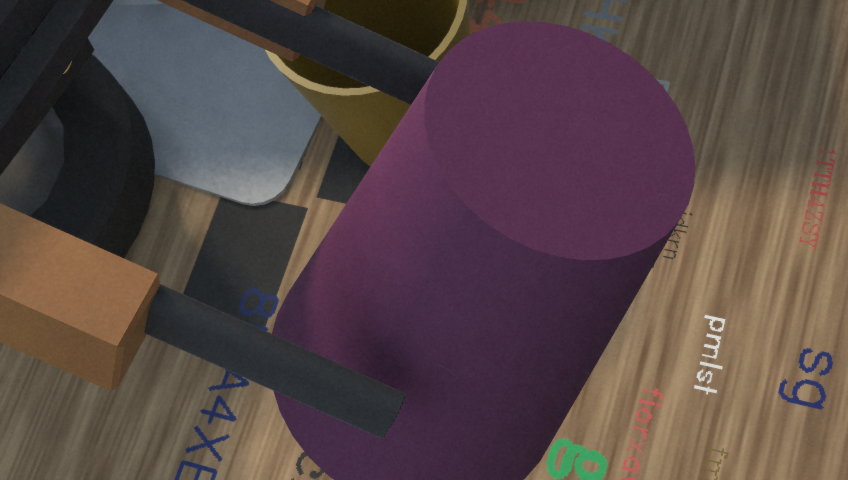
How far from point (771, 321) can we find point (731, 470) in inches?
2.46

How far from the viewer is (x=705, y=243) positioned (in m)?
0.535

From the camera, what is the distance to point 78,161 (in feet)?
1.853

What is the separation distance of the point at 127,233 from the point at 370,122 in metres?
0.132

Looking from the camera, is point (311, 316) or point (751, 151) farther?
point (751, 151)

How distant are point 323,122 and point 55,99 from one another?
123 mm

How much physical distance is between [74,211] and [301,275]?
29.5cm

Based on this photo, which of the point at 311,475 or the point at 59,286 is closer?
the point at 59,286

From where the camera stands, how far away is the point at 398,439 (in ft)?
0.863

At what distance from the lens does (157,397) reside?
555mm

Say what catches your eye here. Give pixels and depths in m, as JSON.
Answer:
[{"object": "cup", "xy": [491, 253], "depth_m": 0.214}]

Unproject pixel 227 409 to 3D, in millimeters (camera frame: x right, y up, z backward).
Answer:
(-82, -71, -547)

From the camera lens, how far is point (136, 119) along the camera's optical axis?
584 mm

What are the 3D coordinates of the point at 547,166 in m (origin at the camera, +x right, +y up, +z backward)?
(0.021, 0.012, -0.219)

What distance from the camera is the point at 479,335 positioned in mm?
230

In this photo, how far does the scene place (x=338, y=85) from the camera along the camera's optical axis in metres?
0.573

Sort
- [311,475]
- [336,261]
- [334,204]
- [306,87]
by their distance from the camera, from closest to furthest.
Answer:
[336,261] < [306,87] < [311,475] < [334,204]

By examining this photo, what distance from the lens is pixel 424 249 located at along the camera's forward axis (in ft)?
0.735
